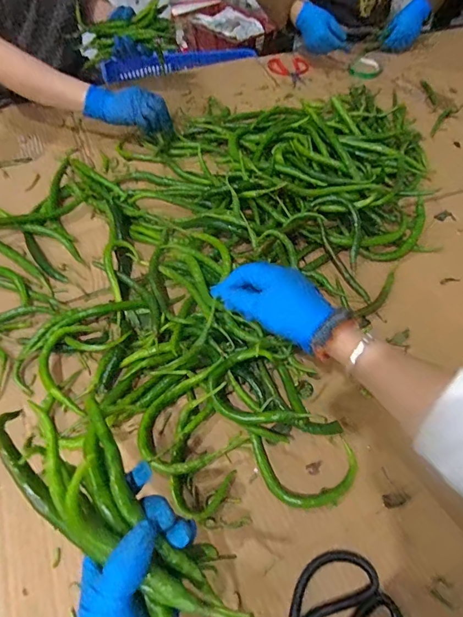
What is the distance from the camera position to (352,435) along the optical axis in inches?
19.16

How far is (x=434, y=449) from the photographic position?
1.140 feet

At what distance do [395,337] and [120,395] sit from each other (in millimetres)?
377

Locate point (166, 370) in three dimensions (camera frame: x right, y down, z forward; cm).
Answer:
(-8.1, 7.7, 50.2)

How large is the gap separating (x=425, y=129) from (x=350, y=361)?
28.32 inches

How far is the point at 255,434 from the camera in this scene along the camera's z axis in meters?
0.47

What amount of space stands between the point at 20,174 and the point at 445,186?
0.84 m

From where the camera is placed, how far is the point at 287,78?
3.252ft

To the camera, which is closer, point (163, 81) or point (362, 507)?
point (362, 507)

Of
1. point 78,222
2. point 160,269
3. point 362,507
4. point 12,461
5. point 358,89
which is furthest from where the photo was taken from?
point 358,89

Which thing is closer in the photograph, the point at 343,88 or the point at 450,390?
the point at 450,390

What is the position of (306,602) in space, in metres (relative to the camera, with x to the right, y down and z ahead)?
(0.072, 0.283, 0.390)

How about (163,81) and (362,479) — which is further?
(163,81)

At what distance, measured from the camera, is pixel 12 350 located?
542mm

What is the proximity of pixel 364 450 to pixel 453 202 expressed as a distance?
498mm

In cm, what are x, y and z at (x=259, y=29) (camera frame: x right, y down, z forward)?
(13.0, -130.9, 190.6)

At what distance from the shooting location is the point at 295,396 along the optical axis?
0.51 m

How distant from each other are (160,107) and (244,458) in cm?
64.2

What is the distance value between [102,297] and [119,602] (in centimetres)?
42.2

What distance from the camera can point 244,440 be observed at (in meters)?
0.48

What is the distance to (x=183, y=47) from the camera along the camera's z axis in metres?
2.13

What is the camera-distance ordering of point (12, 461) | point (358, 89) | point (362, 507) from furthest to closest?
point (358, 89)
point (362, 507)
point (12, 461)

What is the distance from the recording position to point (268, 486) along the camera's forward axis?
447 millimetres
